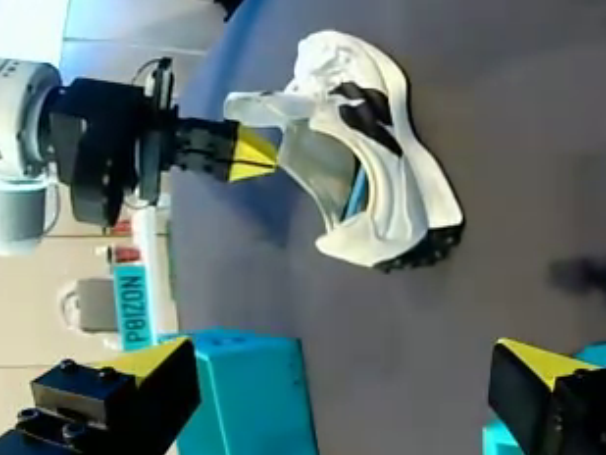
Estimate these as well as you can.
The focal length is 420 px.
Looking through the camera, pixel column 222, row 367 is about 52.3 centimetres away.
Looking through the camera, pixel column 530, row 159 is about 28.8 centimetres away.
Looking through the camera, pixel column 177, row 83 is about 237.8 centimetres away.
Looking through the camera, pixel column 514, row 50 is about 28.8 centimetres away.
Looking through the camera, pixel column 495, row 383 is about 9.8 centimetres away.
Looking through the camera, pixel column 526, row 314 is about 29.6 centimetres away.
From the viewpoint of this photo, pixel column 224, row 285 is 83.4 centimetres away.
